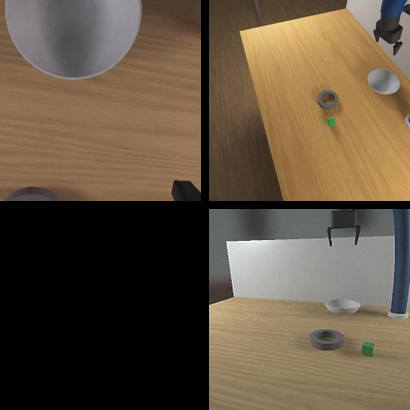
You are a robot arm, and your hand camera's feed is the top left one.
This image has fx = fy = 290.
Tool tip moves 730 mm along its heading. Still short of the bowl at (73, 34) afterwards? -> no
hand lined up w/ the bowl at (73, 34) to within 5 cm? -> yes
